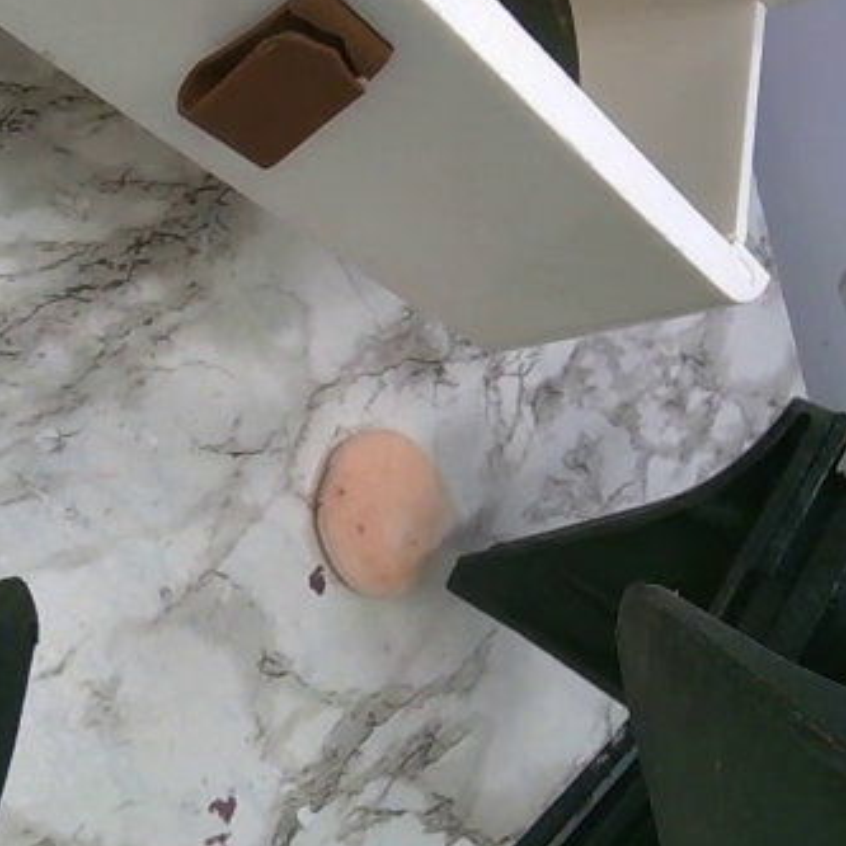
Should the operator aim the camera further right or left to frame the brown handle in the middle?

left

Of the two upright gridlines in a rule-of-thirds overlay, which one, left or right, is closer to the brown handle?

left

